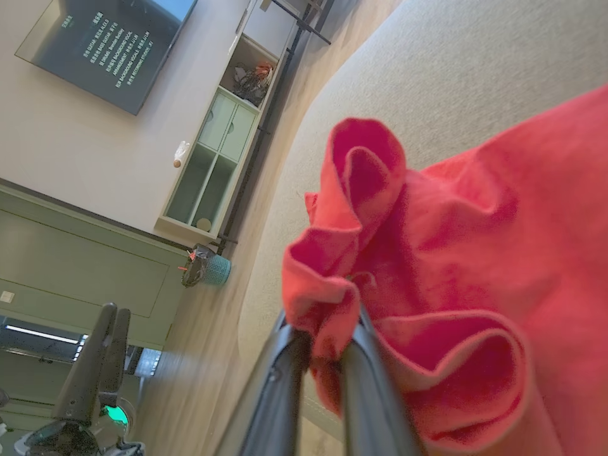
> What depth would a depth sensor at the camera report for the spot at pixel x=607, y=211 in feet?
~0.3 feet
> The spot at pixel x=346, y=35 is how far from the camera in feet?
~6.0 feet
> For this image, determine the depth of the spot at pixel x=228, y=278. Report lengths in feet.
~6.5 feet
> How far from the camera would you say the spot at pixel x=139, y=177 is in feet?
~7.4 feet
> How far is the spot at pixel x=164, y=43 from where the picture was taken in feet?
~7.8 feet
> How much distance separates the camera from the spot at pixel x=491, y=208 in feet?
~0.4 feet
